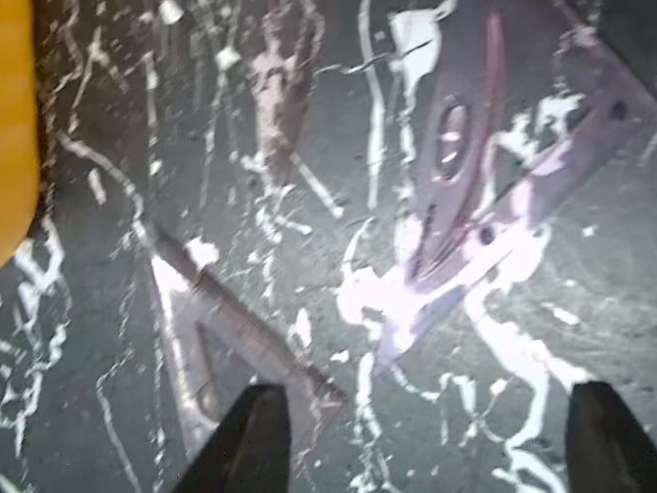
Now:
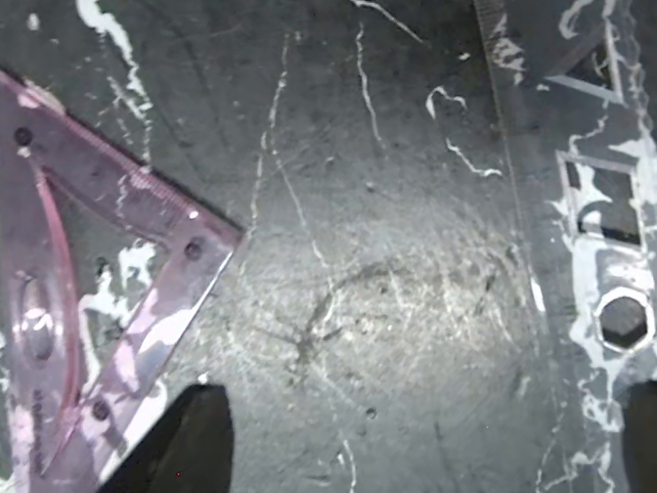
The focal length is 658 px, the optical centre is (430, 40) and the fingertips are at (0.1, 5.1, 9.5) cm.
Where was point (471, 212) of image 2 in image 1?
out of view
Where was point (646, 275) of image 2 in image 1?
out of view
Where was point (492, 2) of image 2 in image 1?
out of view
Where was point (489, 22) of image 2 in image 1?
out of view
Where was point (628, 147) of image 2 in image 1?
out of view
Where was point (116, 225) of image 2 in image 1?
[548, 74]
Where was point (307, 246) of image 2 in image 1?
out of view
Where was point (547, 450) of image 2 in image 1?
out of view
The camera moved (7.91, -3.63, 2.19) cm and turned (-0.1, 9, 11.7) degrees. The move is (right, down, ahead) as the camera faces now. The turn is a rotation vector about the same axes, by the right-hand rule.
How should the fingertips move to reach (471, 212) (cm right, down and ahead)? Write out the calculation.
Match in image 1: out of view, so can't triangulate
Depth by eye ≈ 14.6 cm
Right of the camera ≈ 0.9 cm
Down from the camera ≈ 3.6 cm
From the fingertips = (right, down, depth) − fingertips = (0.9, 3.6, 14.6) − (0.1, 5.1, 9.5) = (0.8, -1.5, 5.1) cm
Would the fingertips close on that exact spot? no
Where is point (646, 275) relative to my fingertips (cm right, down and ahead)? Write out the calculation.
Match in image 1: out of view, so can't triangulate
Depth by eye ≈ 14.5 cm
Right of the camera ≈ 4.8 cm
Down from the camera ≈ 4.8 cm
From the fingertips = (right, down, depth) − fingertips = (4.8, 4.8, 14.5) − (0.1, 5.1, 9.5) = (4.7, -0.3, 5.0) cm
Would the fingertips close on that exact spot? no
